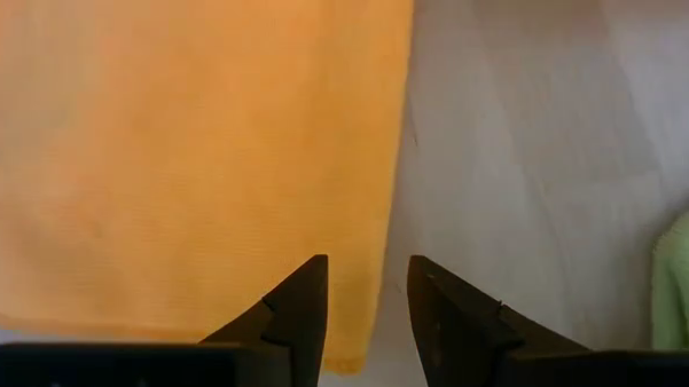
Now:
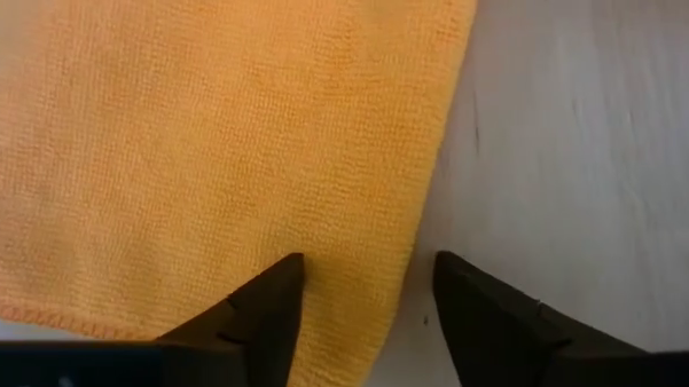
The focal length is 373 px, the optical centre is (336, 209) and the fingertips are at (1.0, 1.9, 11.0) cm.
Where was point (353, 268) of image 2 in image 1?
[346, 265]
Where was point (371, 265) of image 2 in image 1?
[359, 262]
